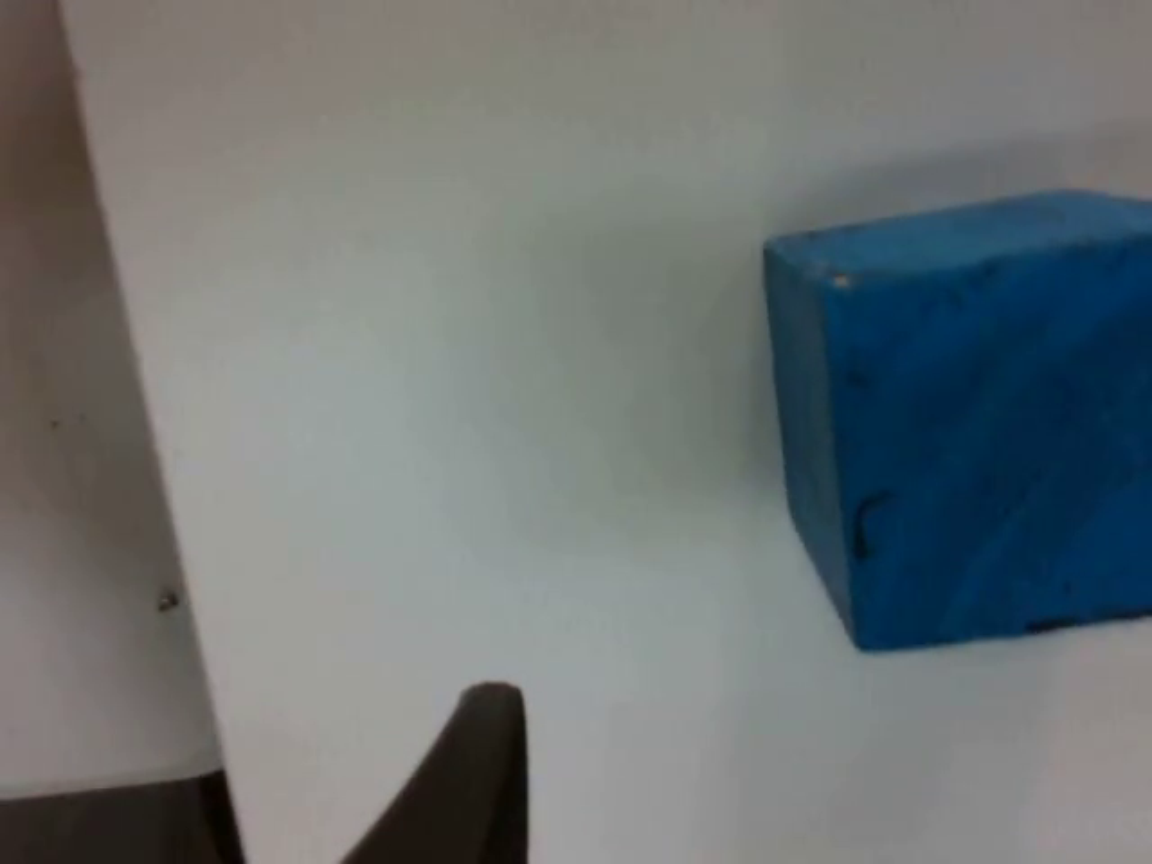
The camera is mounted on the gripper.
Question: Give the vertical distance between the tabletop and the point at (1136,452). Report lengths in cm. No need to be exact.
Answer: 5 cm

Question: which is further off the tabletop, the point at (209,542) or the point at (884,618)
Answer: The point at (884,618)

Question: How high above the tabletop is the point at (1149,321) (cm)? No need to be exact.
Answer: 5 cm

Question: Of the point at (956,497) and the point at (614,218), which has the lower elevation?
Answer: The point at (614,218)

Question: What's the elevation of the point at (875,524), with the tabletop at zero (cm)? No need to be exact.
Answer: 5 cm

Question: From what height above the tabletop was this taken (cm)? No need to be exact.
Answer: 18 cm

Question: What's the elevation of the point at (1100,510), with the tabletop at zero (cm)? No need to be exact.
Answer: 5 cm

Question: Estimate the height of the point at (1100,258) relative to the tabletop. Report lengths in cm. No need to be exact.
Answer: 5 cm

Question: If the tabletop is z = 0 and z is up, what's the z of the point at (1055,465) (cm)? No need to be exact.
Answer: 5 cm

